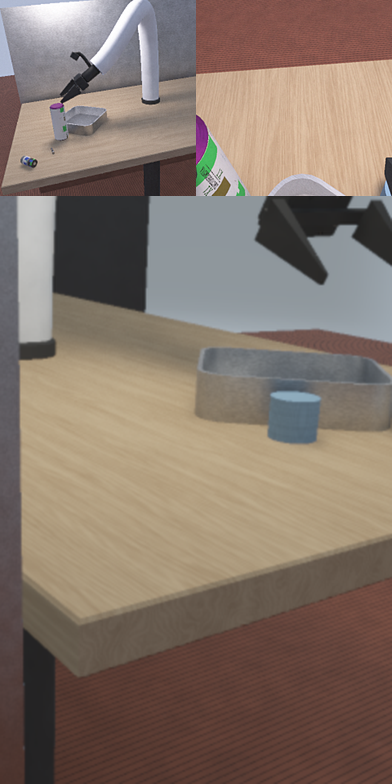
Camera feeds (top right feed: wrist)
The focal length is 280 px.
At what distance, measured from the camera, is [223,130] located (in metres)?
0.34

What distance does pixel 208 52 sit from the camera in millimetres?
1431

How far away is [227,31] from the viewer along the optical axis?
4.975 feet

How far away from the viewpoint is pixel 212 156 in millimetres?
181

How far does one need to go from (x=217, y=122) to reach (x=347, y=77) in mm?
171

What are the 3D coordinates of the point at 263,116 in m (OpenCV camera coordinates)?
(-0.037, 0.022, 0.342)

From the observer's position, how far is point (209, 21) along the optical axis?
1.59 m

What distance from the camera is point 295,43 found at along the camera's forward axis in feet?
4.63

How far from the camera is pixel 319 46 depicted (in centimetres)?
138.3

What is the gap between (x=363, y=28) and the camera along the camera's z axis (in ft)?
4.70

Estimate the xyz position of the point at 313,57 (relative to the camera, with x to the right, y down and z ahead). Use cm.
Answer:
(9.2, -19.5, 134.0)

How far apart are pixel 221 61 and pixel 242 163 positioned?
1.13 m

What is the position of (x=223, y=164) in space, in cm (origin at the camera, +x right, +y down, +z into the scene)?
(-4.8, 4.5, 19.8)

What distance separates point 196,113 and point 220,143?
0.188 feet

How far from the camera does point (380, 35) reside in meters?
1.39
